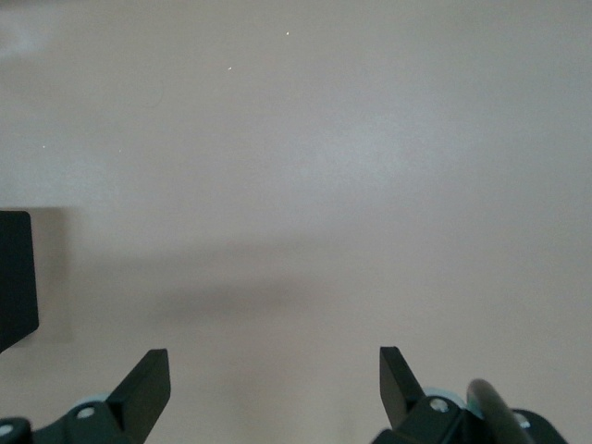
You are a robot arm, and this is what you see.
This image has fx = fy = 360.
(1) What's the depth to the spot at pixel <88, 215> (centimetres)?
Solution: 64 cm
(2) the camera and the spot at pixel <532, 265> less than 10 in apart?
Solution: No
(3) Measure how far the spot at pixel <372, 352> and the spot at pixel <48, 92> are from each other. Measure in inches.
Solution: 29 in
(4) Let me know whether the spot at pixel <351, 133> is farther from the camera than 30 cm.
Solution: Yes
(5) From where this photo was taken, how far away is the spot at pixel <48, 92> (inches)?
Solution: 24 in
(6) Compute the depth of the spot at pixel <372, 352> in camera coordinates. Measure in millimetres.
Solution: 646 mm
